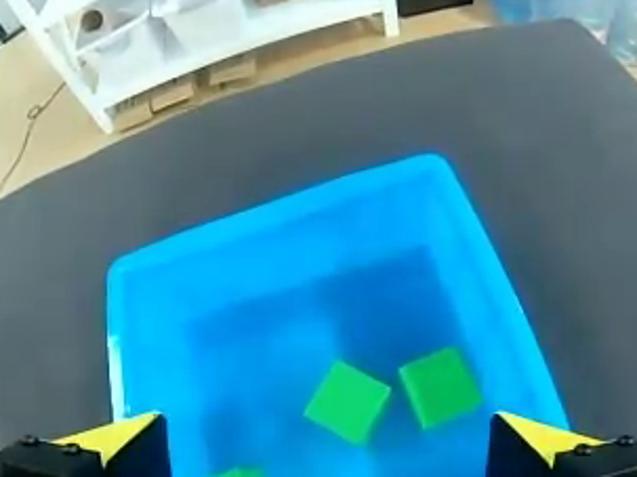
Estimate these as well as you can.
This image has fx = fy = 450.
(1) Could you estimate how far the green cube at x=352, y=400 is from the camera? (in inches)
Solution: ~7.5 in
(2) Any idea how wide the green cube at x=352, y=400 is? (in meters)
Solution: ~0.029 m
